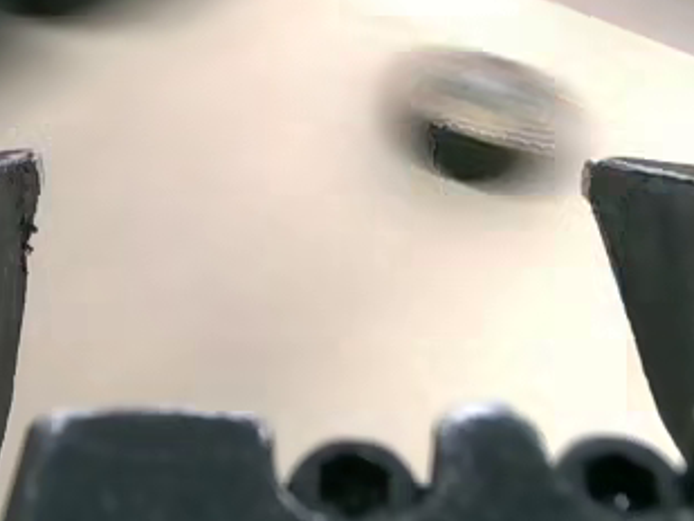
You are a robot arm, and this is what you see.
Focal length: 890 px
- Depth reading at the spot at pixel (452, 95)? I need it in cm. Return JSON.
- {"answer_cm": 26.9}
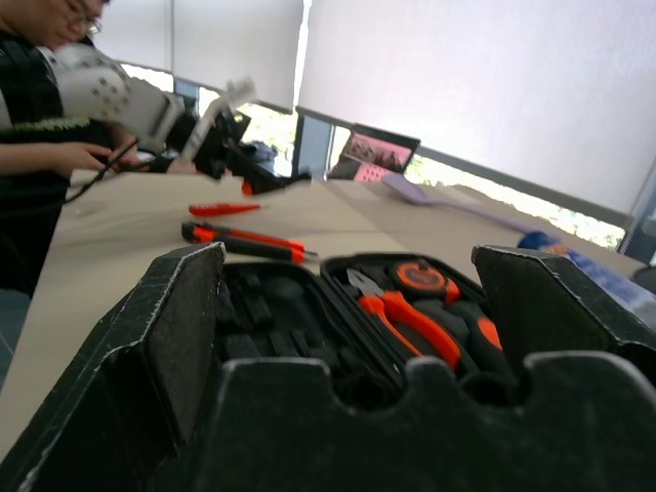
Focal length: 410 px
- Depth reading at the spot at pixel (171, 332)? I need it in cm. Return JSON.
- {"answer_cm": 6.5}
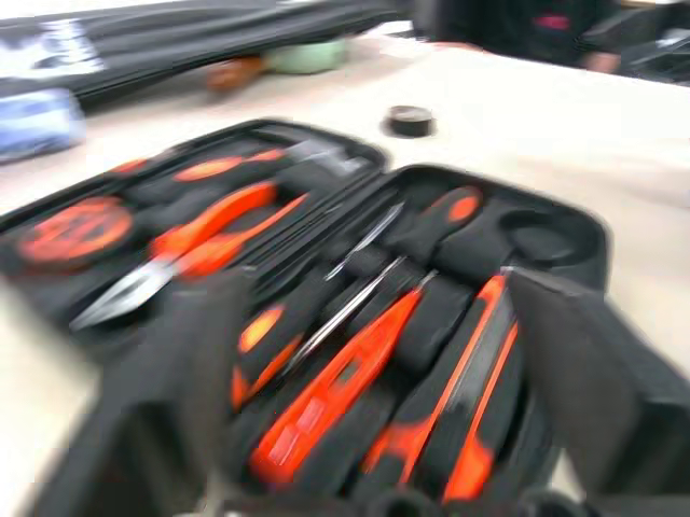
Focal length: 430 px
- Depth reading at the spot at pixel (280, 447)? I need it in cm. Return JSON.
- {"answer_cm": 14.3}
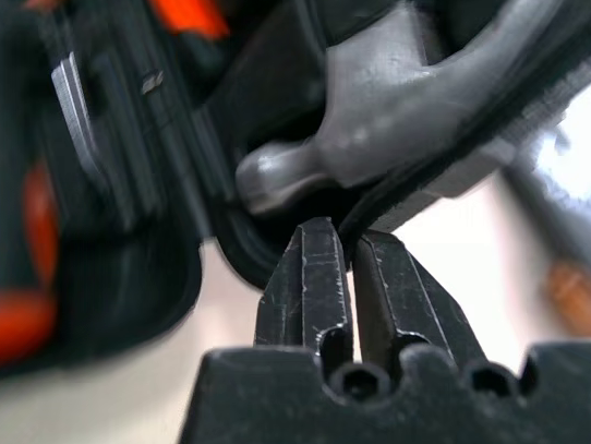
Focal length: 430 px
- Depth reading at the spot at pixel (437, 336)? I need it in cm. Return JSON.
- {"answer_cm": 6.5}
